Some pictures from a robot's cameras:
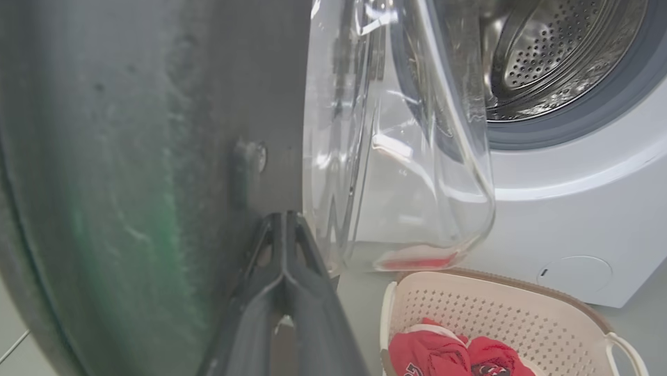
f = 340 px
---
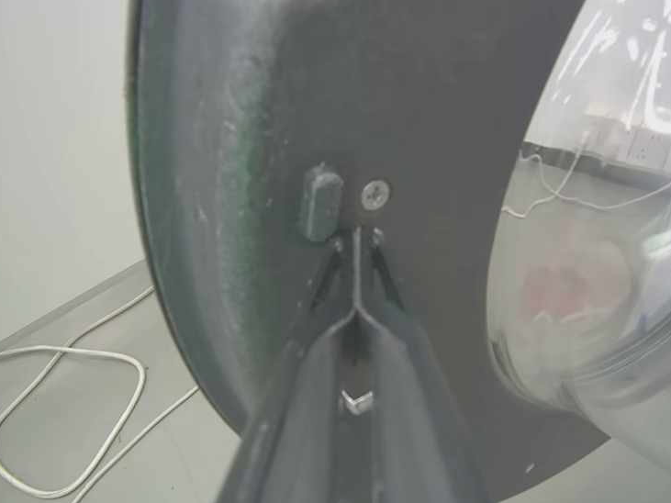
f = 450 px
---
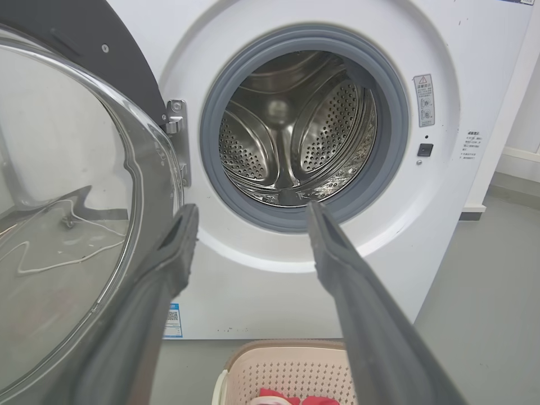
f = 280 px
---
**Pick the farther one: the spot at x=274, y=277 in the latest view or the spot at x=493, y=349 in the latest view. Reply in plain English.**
The spot at x=493, y=349 in the latest view.

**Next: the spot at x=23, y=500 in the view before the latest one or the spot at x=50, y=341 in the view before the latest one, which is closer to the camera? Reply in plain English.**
That would be the spot at x=23, y=500 in the view before the latest one.

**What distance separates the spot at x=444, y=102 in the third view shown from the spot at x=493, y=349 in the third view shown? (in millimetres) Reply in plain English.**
I get 651 mm.

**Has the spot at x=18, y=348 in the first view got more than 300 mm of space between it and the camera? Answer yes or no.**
yes

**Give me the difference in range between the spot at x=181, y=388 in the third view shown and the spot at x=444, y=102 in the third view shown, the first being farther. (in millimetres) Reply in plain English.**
by 129 mm

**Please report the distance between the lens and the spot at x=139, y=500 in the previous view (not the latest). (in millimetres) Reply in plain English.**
That's 675 mm.

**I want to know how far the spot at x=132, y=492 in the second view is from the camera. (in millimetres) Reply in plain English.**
I'd estimate 686 mm.

